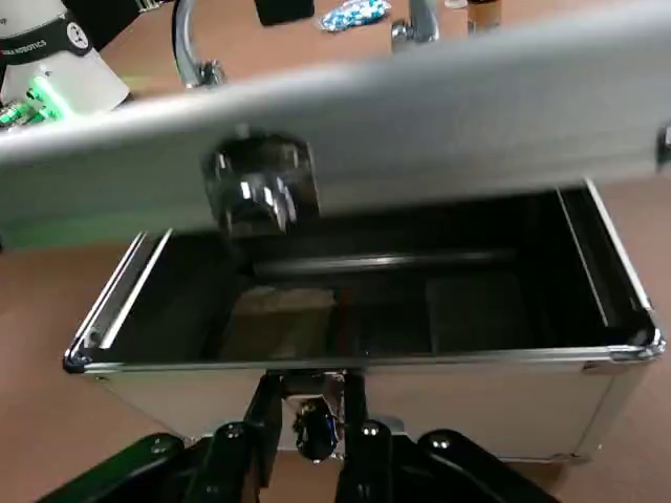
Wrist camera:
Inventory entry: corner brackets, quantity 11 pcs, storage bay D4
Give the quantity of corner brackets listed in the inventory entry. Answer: 11 pcs
Give me the range from the camera to the point at column 393, row 445. Tell me briefly. Answer: It's roughly 4.1 in from the lens.
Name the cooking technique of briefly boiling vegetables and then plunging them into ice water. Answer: Blanching
Depth ordering question: the point at column 256, row 180 in front of the point at column 341, row 323 relative to the camera? (yes/no) Answer: yes
Can you see whether the point at column 586, row 246 or the lid at pixel column 346, row 116 is farther from the camera? Tell me briefly. Answer: The point at column 586, row 246, by depth.
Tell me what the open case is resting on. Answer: The brown surface
Okay, the point at column 117, row 335 versus the point at column 538, row 393: which one's closer to the camera? Tell me briefly. Answer: The nearer one is the point at column 538, row 393.
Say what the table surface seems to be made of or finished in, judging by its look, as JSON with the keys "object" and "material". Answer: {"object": "table surface", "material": "smooth brown material, exact type unclear"}
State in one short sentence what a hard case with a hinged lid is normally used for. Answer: It is used to store, protect and carry items.
